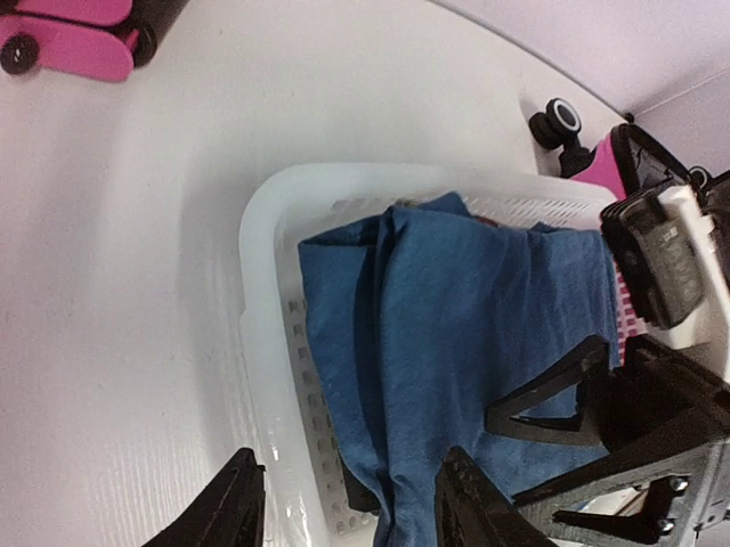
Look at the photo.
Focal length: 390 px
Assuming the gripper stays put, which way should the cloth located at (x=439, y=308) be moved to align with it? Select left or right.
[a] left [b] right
a
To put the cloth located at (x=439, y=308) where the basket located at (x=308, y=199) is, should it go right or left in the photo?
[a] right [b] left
b
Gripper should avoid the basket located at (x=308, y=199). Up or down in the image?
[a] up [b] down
b
